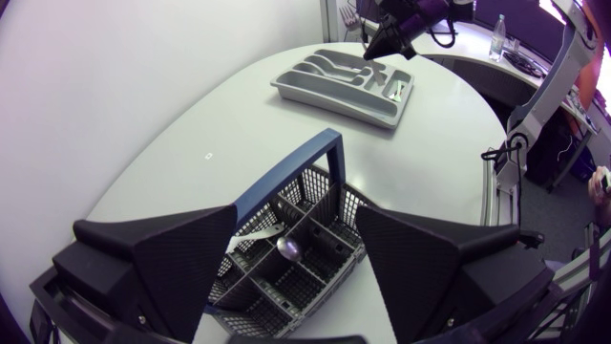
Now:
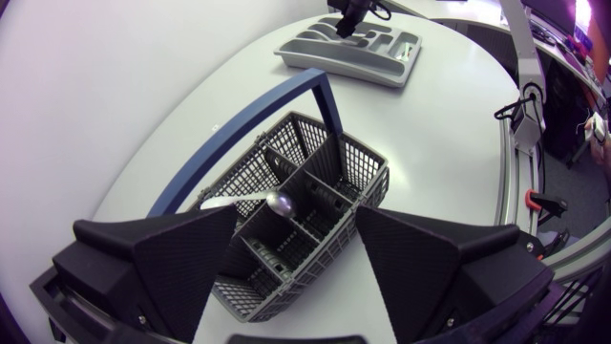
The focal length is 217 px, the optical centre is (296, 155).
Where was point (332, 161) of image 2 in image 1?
[332, 206]
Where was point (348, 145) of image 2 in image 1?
[349, 194]
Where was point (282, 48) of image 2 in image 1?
[278, 79]
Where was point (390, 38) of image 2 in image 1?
[385, 76]
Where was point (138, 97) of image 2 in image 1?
[130, 115]
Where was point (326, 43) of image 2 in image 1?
[323, 78]
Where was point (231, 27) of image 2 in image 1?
[227, 50]
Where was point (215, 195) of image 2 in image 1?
hidden
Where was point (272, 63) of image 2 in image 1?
[266, 93]
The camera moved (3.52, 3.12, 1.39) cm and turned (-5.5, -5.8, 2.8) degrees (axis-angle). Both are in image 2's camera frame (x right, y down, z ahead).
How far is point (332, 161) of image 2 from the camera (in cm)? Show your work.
Match in image 1: (332, 206)
Lens distortion: small
Without the rotation = (332, 206) rotated by (5.5, 5.8, -2.8) degrees = (356, 183)
Shift in x = 356 − 332 = 24 px
Pixels from centre = 356 − 296 = 60 px
Depth = (focal length × move right − pixels from centre × move ahead) ÷ shift = (217 × 3.52 − 60 × 1.39) ÷ 24 = (763.84 − 83.4) ÷ 24 = 680.44 ÷ 24 = 28.4 cm
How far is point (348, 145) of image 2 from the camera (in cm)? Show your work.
Match in image 1: (349, 194)
Lens distortion: small
Without the rotation = (349, 194) rotated by (5.5, 5.8, -2.8) degrees = (374, 170)
Shift in x = 374 − 348 = 26 px
Pixels from centre = 374 − 296 = 78 px
Depth = (focal length × move right − pixels from centre × move ahead) ÷ shift = (217 × 3.52 − 78 × 1.39) ÷ 26 = (763.84 − 108.42) ÷ 26 = 655.42 ÷ 26 = 25.2 cm
